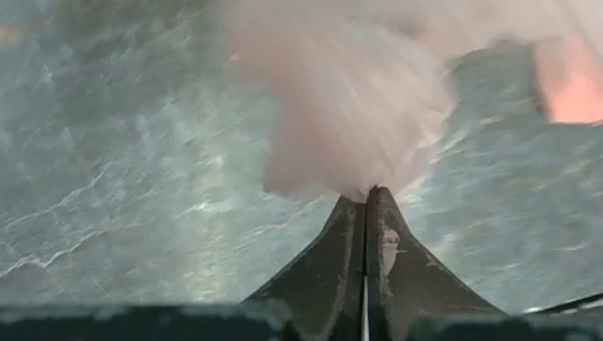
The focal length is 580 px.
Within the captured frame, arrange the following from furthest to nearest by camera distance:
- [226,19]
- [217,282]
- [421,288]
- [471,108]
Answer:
[471,108] > [217,282] > [226,19] > [421,288]

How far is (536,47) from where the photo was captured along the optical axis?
12.55 inches

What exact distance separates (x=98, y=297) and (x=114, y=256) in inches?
0.71

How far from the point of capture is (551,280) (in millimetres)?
379

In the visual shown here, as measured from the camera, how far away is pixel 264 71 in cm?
25.3

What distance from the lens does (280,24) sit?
0.25 m

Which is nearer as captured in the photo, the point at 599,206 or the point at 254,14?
the point at 254,14

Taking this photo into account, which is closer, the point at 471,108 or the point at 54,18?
the point at 54,18

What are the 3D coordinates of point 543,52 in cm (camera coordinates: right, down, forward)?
(14.2, -6.9, 32.0)

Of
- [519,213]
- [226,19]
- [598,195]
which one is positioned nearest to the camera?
[226,19]

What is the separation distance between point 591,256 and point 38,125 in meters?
0.36

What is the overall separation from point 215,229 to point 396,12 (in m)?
0.13

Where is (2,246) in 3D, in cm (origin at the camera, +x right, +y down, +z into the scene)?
(-10.8, 2.7, 22.9)

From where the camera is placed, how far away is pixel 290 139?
0.877 feet

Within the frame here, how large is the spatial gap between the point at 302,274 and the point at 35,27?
0.17 meters

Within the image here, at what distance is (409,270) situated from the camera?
0.09 m

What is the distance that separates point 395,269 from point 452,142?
23.1 cm

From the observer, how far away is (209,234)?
26.3 centimetres

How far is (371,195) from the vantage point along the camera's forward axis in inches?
5.54

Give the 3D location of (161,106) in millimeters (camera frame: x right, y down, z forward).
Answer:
(-55, -26, 239)

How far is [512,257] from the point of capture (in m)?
0.36

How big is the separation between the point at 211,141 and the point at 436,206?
0.13 metres
